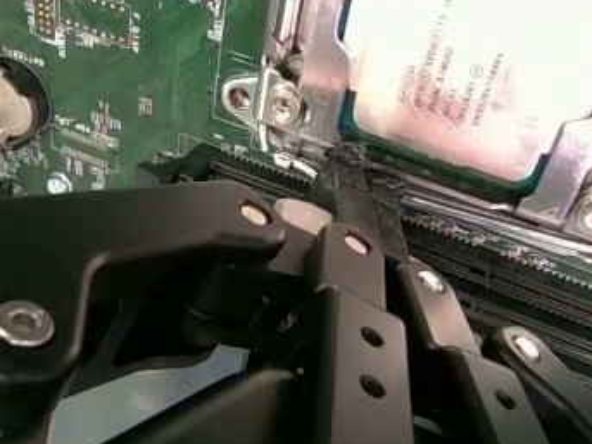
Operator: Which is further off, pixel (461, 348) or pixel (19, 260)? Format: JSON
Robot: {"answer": "pixel (461, 348)"}
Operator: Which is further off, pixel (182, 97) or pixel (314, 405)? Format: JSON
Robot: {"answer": "pixel (182, 97)"}
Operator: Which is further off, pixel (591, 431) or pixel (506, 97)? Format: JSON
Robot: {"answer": "pixel (506, 97)"}
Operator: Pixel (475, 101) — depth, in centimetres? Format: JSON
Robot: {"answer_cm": 13.2}
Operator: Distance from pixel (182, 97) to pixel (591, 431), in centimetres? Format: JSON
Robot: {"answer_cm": 11.5}
